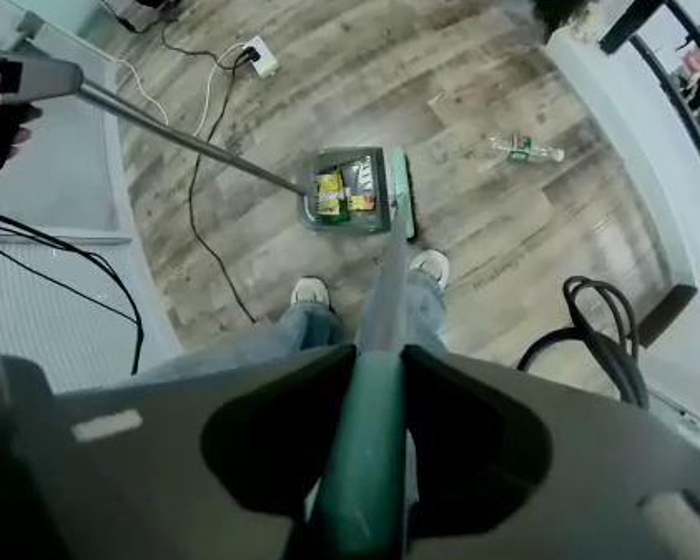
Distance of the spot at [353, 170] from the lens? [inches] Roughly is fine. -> 26in
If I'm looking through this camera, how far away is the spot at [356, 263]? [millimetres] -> 720mm
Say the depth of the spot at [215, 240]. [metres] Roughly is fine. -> 0.83m
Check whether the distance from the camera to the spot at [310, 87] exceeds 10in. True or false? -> true
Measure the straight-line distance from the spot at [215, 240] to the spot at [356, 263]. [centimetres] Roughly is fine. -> 51cm
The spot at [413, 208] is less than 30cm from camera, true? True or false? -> false
